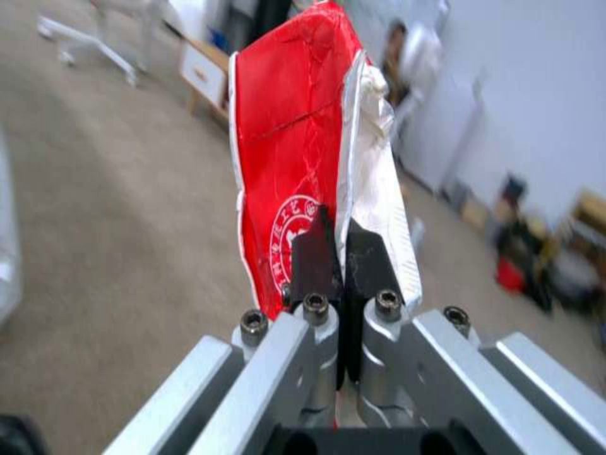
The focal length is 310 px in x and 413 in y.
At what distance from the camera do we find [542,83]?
345.6 centimetres

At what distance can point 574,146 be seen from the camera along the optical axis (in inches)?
132.65

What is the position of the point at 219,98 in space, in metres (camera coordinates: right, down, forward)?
(-0.554, -0.648, 2.010)

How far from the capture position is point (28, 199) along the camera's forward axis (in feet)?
3.365

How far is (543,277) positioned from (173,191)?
9.506ft

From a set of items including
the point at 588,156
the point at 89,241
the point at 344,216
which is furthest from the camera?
the point at 588,156

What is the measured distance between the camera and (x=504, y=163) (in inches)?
147.42

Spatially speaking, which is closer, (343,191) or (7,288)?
(343,191)

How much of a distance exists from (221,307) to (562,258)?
3131mm

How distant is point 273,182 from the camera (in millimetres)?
154

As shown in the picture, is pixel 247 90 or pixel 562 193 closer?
pixel 247 90

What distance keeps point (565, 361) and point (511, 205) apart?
1.636 m

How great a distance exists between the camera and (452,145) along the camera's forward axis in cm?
383.6

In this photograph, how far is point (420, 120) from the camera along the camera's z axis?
3982 mm

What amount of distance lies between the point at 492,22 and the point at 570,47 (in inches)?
32.14

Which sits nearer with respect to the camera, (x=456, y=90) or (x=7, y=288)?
(x=7, y=288)

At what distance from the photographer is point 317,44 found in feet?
0.447

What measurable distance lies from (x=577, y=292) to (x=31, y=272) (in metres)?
3.706

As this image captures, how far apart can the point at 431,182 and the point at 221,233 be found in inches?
133.03

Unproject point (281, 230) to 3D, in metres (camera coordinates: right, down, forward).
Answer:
(-0.011, 0.000, 0.153)

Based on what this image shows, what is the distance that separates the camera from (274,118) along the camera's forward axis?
15.0cm

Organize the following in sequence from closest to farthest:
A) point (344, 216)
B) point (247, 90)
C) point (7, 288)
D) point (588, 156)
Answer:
point (344, 216)
point (247, 90)
point (7, 288)
point (588, 156)

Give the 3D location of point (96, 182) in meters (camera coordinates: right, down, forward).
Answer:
(-0.848, -0.145, 1.239)
